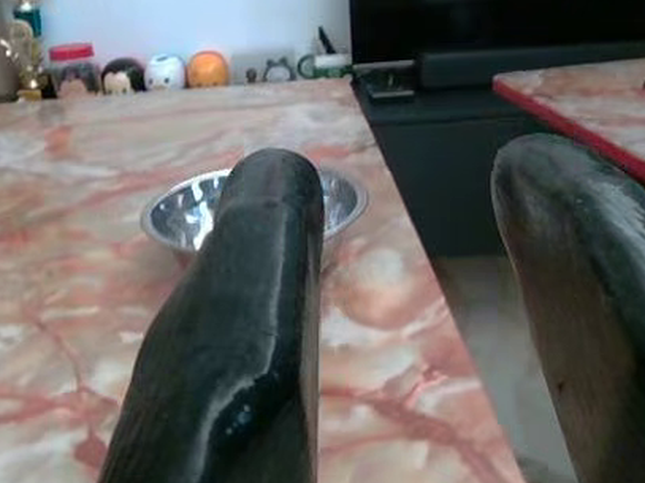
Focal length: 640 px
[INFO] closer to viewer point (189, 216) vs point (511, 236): Point (511, 236)
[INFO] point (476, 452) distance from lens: 28.3 cm
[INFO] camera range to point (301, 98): 86.2 cm
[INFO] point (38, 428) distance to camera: 31.4 cm
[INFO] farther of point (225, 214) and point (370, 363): Point (370, 363)
